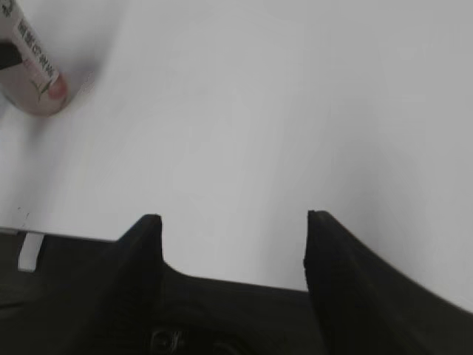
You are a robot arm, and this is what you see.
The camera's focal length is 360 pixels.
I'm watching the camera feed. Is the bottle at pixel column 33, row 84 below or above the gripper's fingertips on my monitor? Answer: above
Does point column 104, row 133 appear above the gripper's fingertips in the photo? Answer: yes
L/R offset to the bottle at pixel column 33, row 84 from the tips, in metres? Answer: left 0.206 m
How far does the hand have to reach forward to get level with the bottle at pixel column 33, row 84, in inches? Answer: 11.5 in
